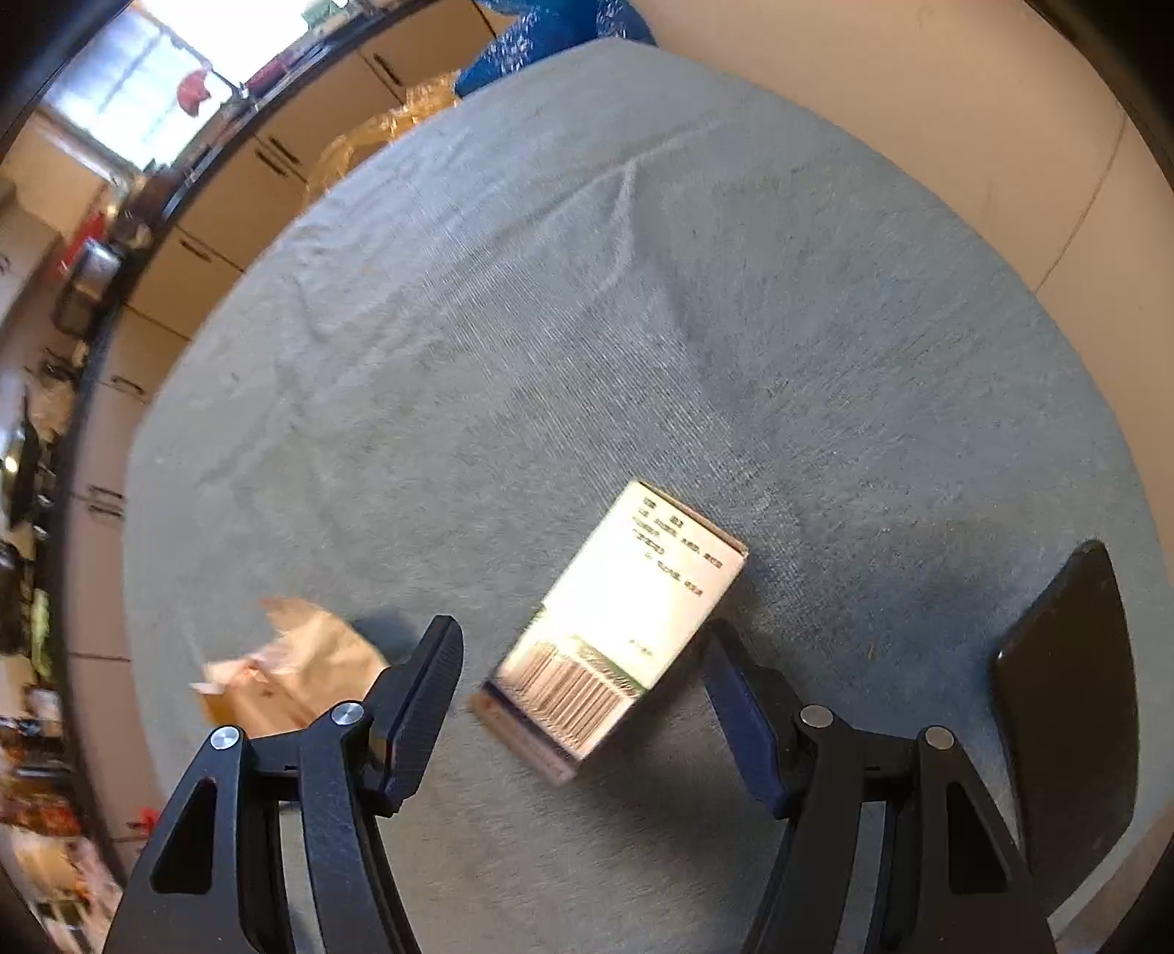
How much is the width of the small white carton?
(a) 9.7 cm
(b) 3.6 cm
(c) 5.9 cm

b

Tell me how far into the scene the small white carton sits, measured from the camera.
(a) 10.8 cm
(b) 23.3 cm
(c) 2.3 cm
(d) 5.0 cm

a

